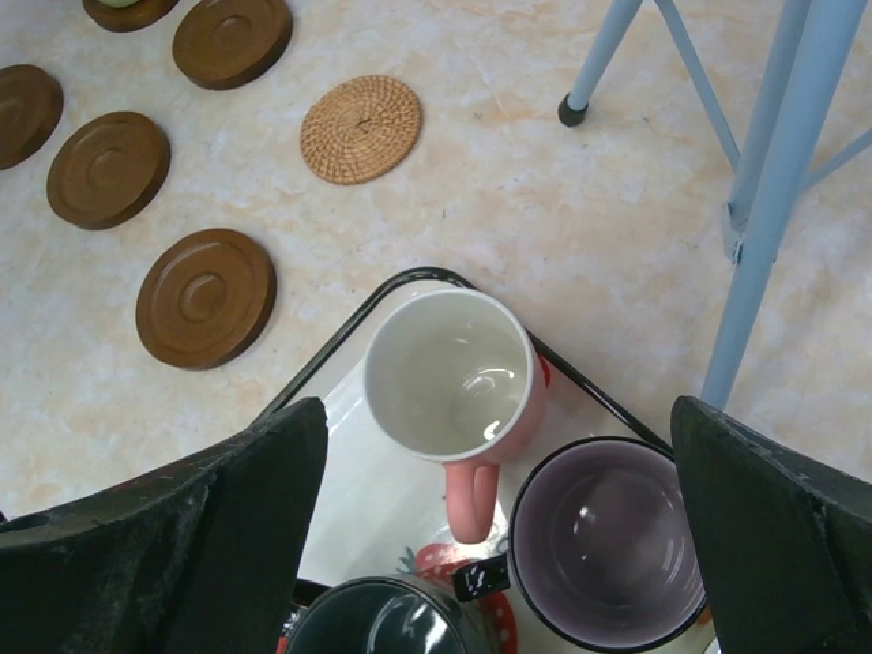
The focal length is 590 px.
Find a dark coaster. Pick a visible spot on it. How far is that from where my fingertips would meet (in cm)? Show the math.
Where the fingertips would meet: pixel (498, 412), depth ≈ 14.9 cm
Dark coaster: pixel (206, 296), depth ≈ 43.2 cm
Ahead = object depth - fingertip depth = 43.2 - 14.9 = 28.3 cm
Right of the fingertips ≈ -22.3 cm
Down from the fingertips ≈ -4.6 cm
Total distance = √(ahead² + right² + down²) = √(28.3² + (-22.3)² + (-4.6)²) = 36.3 cm
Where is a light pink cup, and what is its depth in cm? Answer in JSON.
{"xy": [455, 382], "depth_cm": 35.5}
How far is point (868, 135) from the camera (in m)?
0.28
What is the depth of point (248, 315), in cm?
41.5
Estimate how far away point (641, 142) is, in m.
0.41
